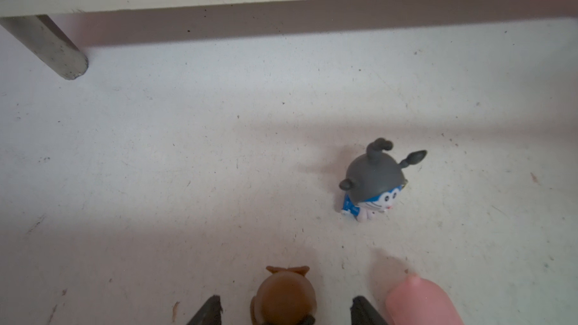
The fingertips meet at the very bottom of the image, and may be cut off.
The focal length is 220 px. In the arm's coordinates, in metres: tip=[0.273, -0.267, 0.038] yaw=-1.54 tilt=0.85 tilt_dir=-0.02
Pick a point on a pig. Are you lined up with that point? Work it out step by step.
Pig: at (422, 315)
Where the gripper would land, going straight down: (285, 309)
Gap right in the picture ≈ 0.064 m
Gap up in the picture ≈ -0.004 m
Picture right, in the arm's axes = (cos(yaw), sin(yaw)) = (cos(-1.54), sin(-1.54)) = (0.031, -1.000)
Picture up, in the arm's axes = (-sin(yaw), cos(yaw)) = (1.000, 0.031)
Move = gap right · picture right + gap up · picture up = 0.064 · (0.031, -1.000) + (-0.004) · (1.000, 0.031) = (-0.002, -0.064) m
New position = tip + move = (0.273, -0.267) + (-0.002, -0.064) = (0.271, -0.331) m
Distance to move = √((-0.002)² + (-0.064)²) = 0.064 m
Lined up (within 0.02 m)? 0.064 ≥ 0.02, so no
